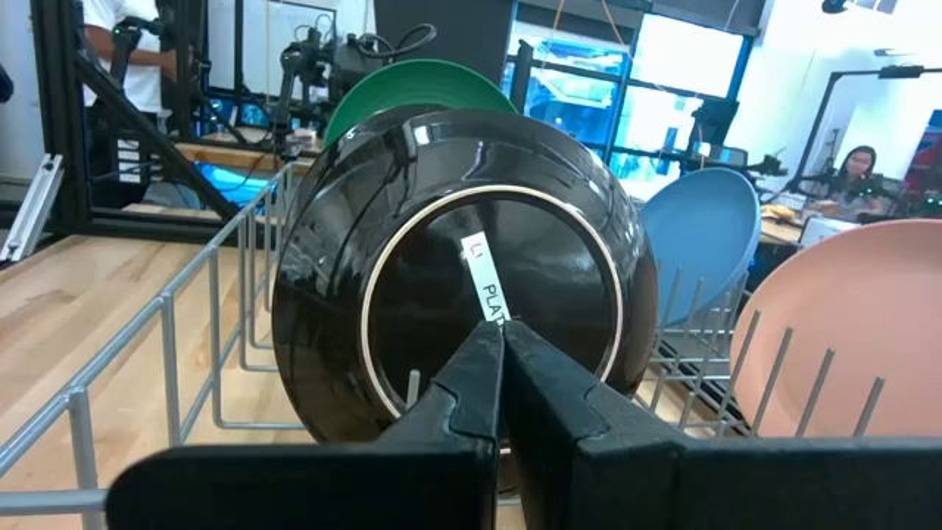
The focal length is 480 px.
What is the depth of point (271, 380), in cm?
40.7
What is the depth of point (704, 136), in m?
4.140
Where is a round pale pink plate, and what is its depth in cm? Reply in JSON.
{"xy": [851, 293], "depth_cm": 35.8}
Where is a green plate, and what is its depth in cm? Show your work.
Pixel: (423, 81)
Edges: (336, 108), (489, 81)
Apparent span = √((489 − 336)² + (108 − 81)²) = 155 px
Real span ≈ 17.5 cm
Distance from the camera = focal length × real span ÷ apparent span = 480 × 17.5 ÷ 155 = 54.2 cm
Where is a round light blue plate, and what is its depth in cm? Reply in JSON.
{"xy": [701, 218], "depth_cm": 52.0}
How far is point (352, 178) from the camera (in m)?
0.218
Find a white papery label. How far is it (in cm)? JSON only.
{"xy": [479, 258], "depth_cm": 20.9}
